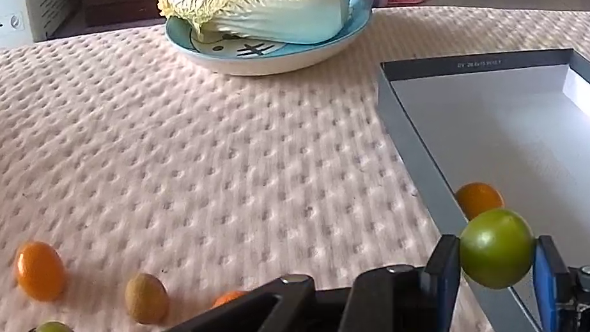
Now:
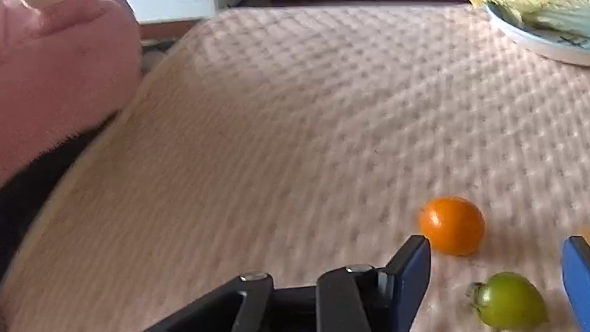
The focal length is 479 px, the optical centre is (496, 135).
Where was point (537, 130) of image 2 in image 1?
[166, 158]
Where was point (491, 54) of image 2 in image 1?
[165, 74]
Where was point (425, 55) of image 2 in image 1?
[105, 84]
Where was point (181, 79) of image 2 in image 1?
out of view
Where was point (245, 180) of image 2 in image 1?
out of view
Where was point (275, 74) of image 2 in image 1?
out of view
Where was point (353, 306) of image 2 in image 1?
on the gripper
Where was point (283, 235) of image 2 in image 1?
out of view
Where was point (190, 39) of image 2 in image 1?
out of view
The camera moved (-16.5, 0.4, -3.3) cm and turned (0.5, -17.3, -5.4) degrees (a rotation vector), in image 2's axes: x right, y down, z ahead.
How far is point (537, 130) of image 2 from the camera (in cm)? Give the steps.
In image 1: (166, 158)
Lens distortion: too large to triangulate
Depth ≈ 35.5 cm
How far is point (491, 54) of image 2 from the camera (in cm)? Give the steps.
In image 1: (165, 74)
Lens distortion: too large to triangulate
Depth ≈ 45.0 cm
